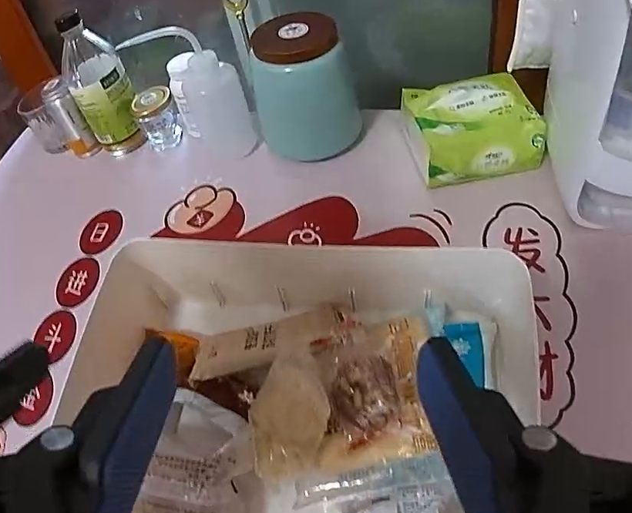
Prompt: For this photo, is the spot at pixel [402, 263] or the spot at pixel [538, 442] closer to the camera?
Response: Looking at the spot at pixel [402, 263] and the spot at pixel [538, 442], the camera sits closer to the spot at pixel [538, 442].

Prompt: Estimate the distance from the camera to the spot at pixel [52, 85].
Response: In this image, the depth of the spot at pixel [52, 85] is roughly 50.9 cm.

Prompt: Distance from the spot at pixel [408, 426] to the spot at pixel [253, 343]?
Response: The spot at pixel [408, 426] lies at a distance from the spot at pixel [253, 343] of about 13.4 cm.

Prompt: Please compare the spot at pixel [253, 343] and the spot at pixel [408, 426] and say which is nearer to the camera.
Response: Between the spot at pixel [253, 343] and the spot at pixel [408, 426], the one that comes first in depth is the spot at pixel [408, 426].

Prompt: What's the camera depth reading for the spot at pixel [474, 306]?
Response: The distance between the lens and the spot at pixel [474, 306] is 35.8 cm.

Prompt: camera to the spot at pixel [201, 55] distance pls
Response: The depth at the spot at pixel [201, 55] is 44.1 cm.

